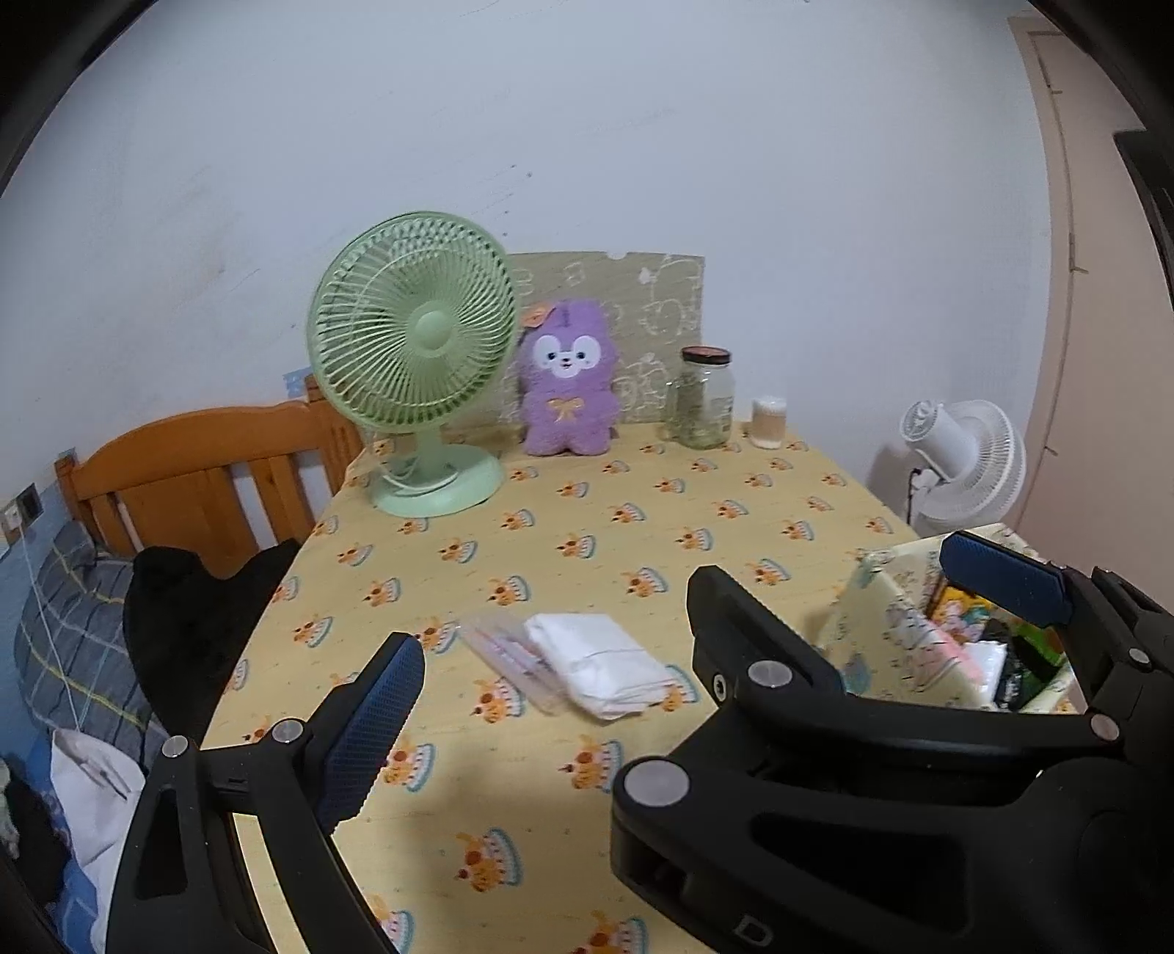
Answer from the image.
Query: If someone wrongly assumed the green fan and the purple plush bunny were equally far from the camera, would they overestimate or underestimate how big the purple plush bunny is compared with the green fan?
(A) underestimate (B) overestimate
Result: A
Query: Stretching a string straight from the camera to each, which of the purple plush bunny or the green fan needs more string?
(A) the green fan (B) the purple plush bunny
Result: B
